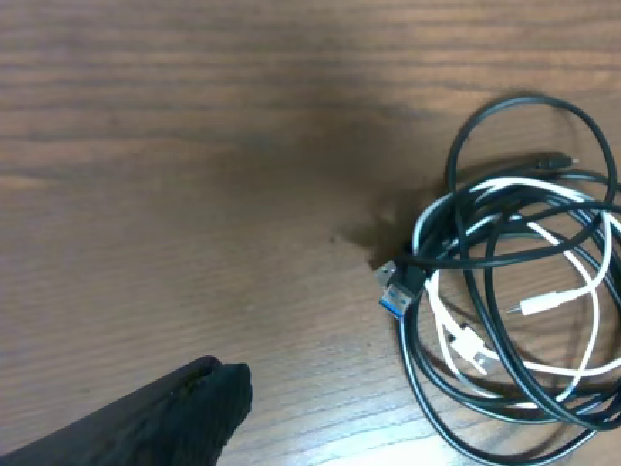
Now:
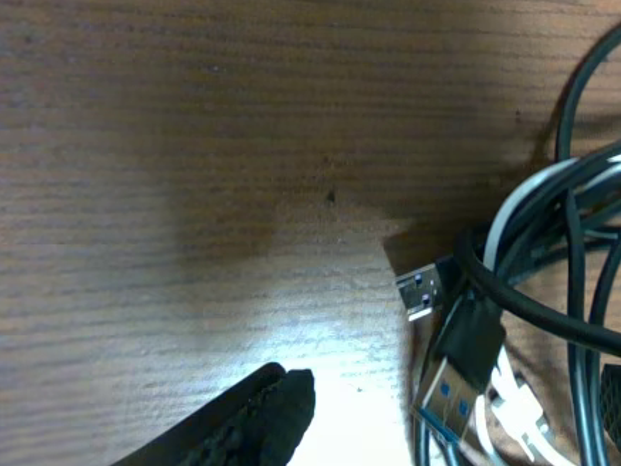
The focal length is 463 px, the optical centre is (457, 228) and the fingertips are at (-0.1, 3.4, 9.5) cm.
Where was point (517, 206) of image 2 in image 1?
[426, 219]
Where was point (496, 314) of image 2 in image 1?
[424, 273]
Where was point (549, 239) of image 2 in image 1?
[452, 235]
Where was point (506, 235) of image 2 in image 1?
[422, 234]
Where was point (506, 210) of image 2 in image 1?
[420, 222]
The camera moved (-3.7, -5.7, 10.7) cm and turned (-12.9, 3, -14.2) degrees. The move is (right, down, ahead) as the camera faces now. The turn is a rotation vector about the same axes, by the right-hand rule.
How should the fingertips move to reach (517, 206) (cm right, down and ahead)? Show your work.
In image 1: (426, 219)
Lens distortion: small
With the camera's turn undone = (426, 219) rotated by (12.9, -3, 14.2) degrees = (417, 102)
Shift in y = 102 - 206 = -104 px
Pixels from centre = 102 - 228 = -126 px
Depth = (focal length × move down - pixels from centre × move ahead) / shift = (463 × (-5.7) - (-126) × 10.7) / (-104) = (-2639.1 - (-1348.2)) / (-104) = -1290.9 / (-104) = 12.4 cm
Right of the camera = (x - centre x) × depth / focal length = (517 - 457) × 12.4 / 463 = 1.6 cm
Down from the camera = (y - centre y) × depth / focal length = (206 - 228) × 12.4 / 463 = -0.6 cm
From the fingertips = (right, down, depth) - fingertips = (1.6, -0.6, 12.4) - (-0.1, 3.4, 9.5) = (1.7, -4.0, 2.9) cm
Would the fingertips close on that exact spot? no
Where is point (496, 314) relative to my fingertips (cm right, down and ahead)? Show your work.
In image 1: (424, 273)
Lens distortion: small
With the camera's turn undone = (424, 273) rotated by (12.9, -3, 14.2) degrees = (402, 157)
Shift in y = 157 - 314 = -157 px
Pixels from centre = 157 - 228 = -71 px
Depth = (focal length × move down - pixels from centre × move ahead) / shift = (463 × (-5.7) - (-71) × 10.7) / (-157) = (-2639.1 - (-759.7)) / (-157) = -1879.4 / (-157) = 12.0 cm
Right of the camera = (x - centre x) × depth / focal length = (496 - 457) × 12.0 / 463 = 1.0 cm
Down from the camera = (y - centre y) × depth / focal length = (314 - 228) × 12.0 / 463 = 2.2 cm
From the fingertips = (right, down, depth) - fingertips = (1.0, 2.2, 12.0) - (-0.1, 3.4, 9.5) = (1.1, -1.2, 2.5) cm
Would the fingertips close on that exact spot? no
